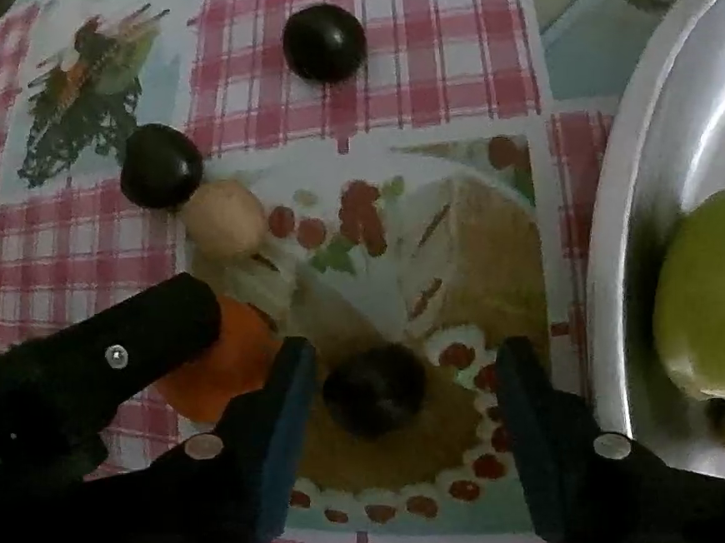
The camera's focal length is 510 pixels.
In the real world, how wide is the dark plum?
27 mm
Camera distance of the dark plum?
118 mm
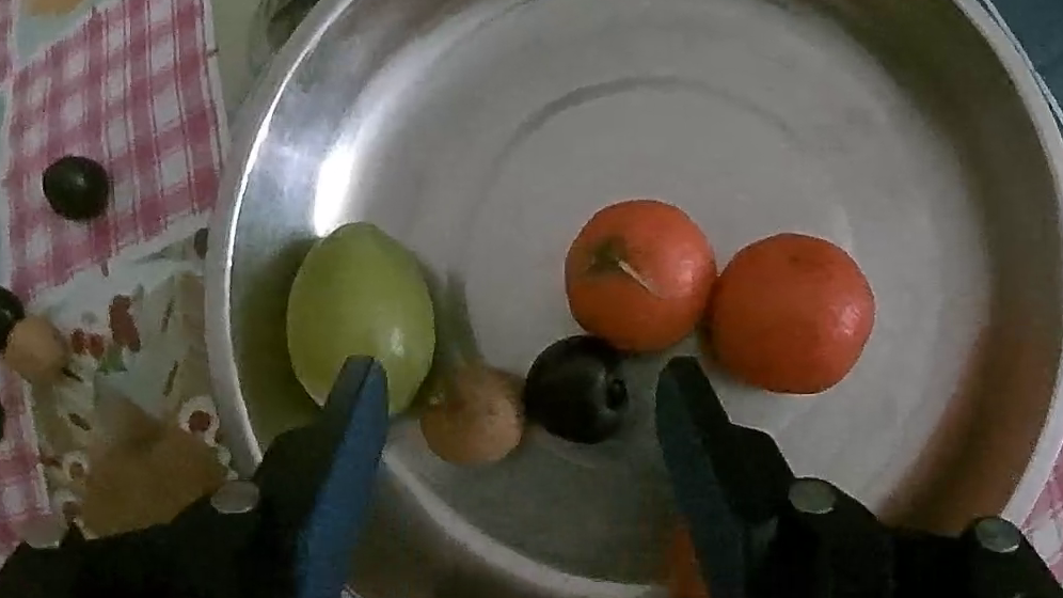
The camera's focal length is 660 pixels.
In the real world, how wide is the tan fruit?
24 mm
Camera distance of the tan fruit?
149 mm
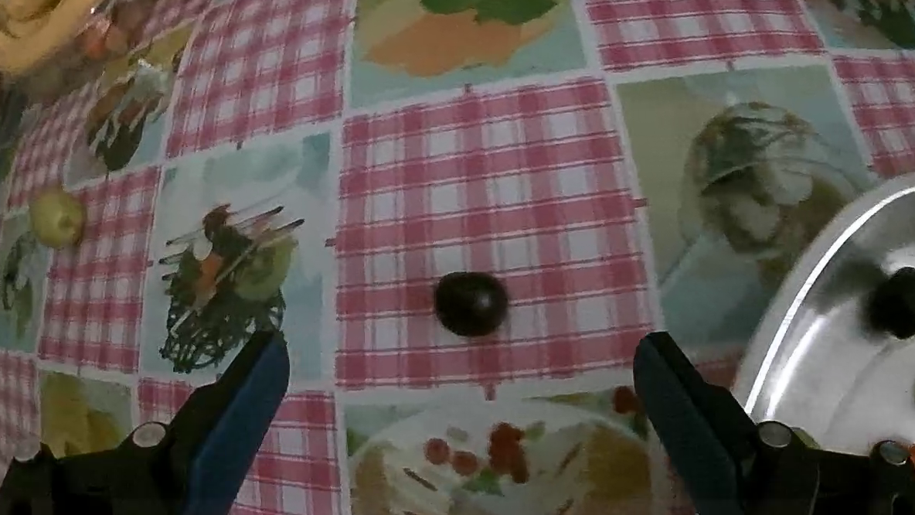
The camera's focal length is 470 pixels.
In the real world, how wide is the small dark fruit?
26 mm
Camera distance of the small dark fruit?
155 mm
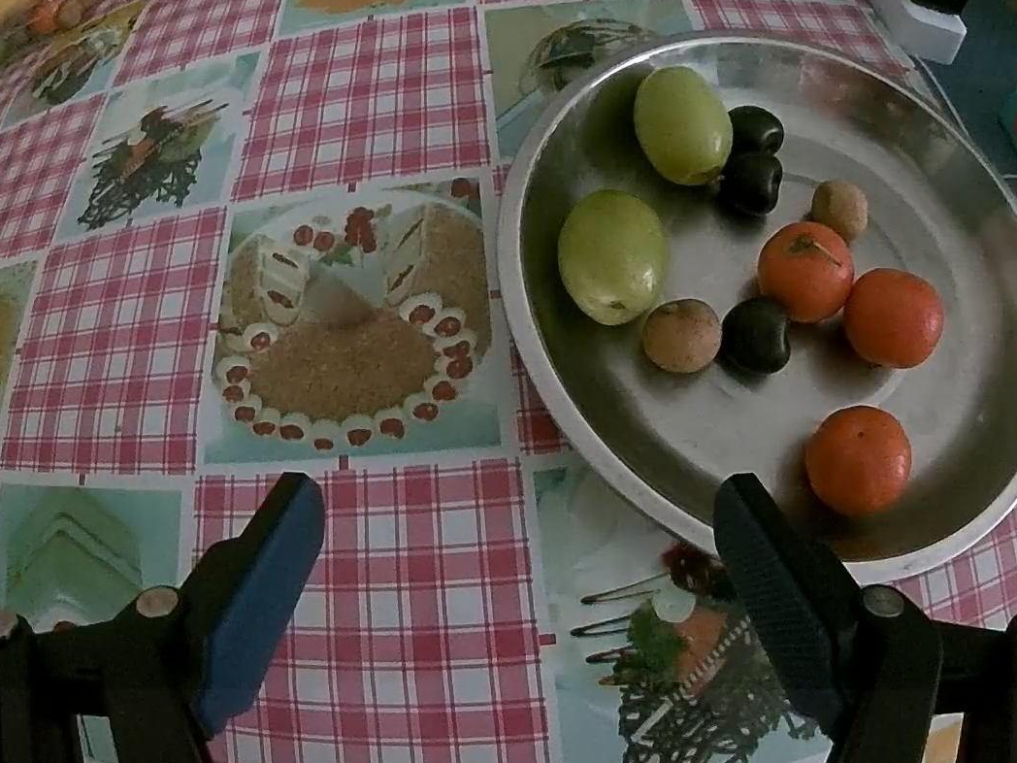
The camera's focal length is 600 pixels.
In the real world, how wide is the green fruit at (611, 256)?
37 mm
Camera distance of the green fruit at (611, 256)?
189 mm
